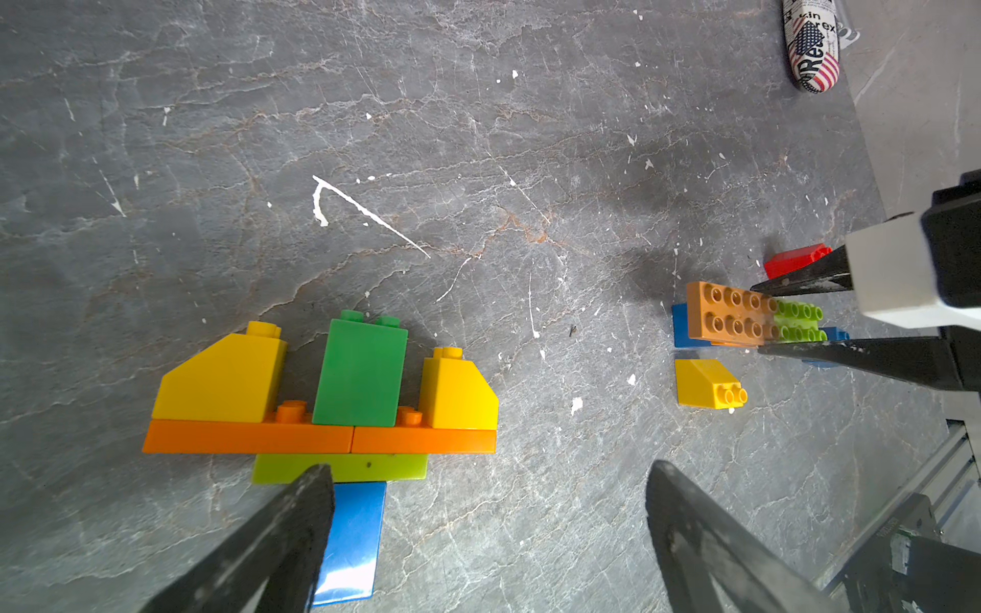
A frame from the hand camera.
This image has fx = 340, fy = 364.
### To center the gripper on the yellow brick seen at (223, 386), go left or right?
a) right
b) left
b

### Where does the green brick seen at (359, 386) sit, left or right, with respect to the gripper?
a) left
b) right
a

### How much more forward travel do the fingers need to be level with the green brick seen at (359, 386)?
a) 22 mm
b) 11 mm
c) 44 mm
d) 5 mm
c

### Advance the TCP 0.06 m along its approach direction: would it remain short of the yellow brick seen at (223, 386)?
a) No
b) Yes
a

